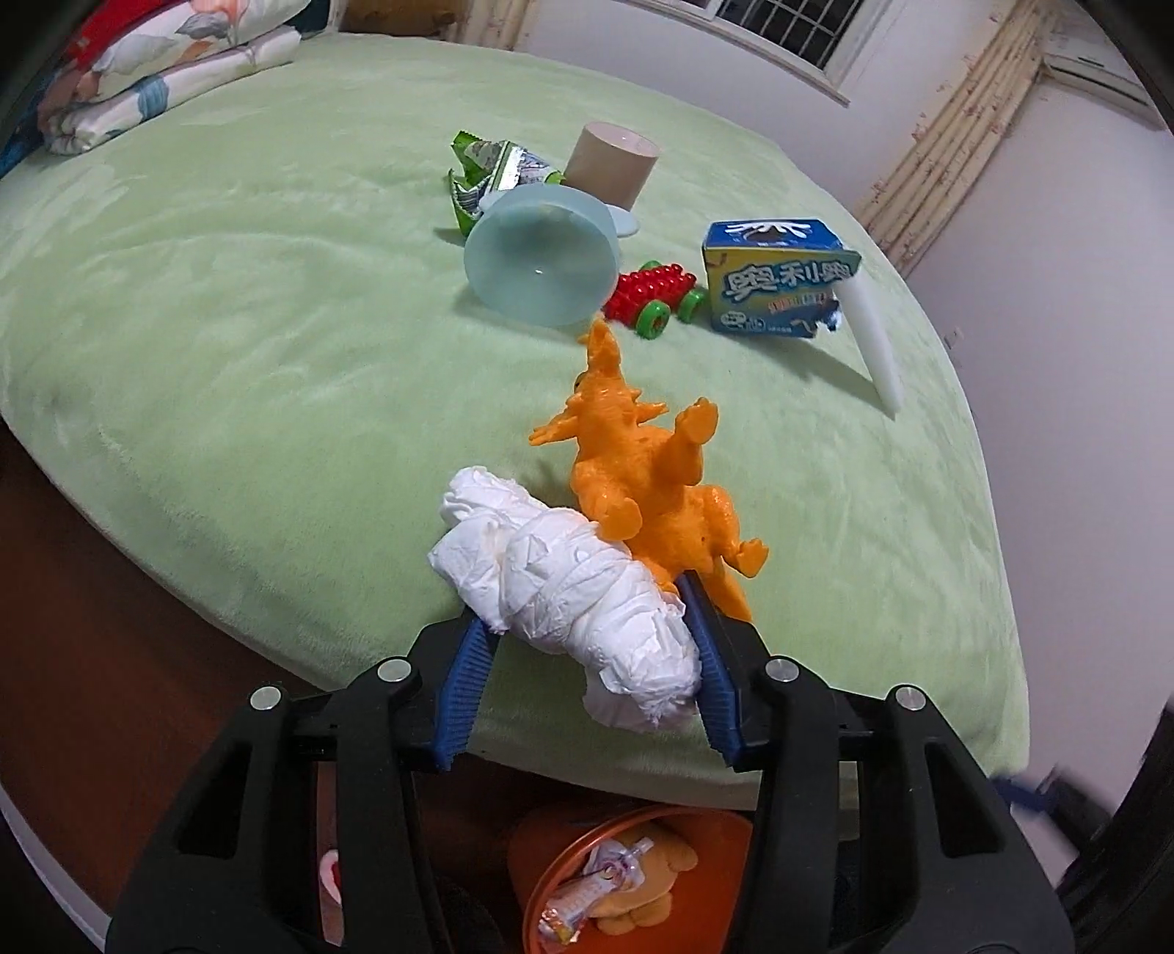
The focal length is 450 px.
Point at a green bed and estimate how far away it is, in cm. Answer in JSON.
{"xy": [219, 330], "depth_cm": 13.7}
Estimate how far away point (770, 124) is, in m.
1.549
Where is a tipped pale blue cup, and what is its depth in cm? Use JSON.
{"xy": [543, 257], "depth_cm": 16.3}
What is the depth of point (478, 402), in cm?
15.7
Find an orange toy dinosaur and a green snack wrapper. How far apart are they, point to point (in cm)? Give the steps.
Orange toy dinosaur: pixel (646, 478), depth ≈ 10.6 cm
Green snack wrapper: pixel (487, 172), depth ≈ 22.1 cm
Gap across the image ≈ 19.7 cm
Depth gap = 22.1 − 10.6 = 11.5 cm
Distance = √(gap across the image² + depth gap²) = √(19.7² + 11.5²) = 22.8 cm
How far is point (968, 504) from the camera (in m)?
0.253
